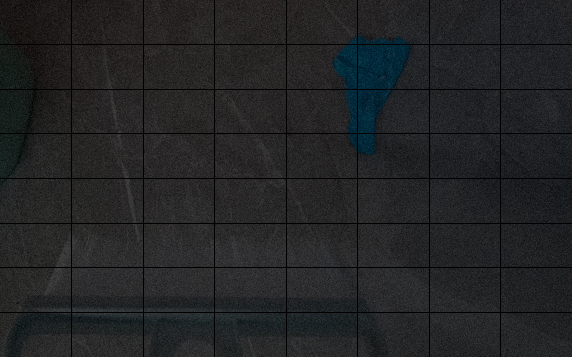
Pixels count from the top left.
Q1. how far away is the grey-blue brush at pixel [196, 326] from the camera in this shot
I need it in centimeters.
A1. Around 11.5 cm.

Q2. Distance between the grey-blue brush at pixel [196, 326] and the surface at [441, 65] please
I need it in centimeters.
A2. Around 33.4 cm.

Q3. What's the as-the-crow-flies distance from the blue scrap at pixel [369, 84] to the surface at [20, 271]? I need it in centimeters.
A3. Around 34.6 cm.

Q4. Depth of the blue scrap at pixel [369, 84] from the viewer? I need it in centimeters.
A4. Around 38.1 cm.

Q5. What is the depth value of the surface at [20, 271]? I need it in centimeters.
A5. Around 37.7 cm.

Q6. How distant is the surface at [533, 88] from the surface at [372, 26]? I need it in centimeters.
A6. Around 13.4 cm.

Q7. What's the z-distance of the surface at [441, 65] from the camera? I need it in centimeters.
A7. Around 39.2 cm.

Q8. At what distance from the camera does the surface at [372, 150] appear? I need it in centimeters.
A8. Around 36.2 cm.

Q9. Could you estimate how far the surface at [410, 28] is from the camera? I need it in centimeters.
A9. Around 41.5 cm.

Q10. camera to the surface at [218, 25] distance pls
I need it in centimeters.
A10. Around 46.9 cm.

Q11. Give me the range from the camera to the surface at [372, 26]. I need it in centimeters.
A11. Around 42.5 cm.

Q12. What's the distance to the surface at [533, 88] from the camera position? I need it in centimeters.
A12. Around 36.6 cm.

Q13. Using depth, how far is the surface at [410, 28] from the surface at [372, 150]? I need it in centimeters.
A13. Around 12.0 cm.

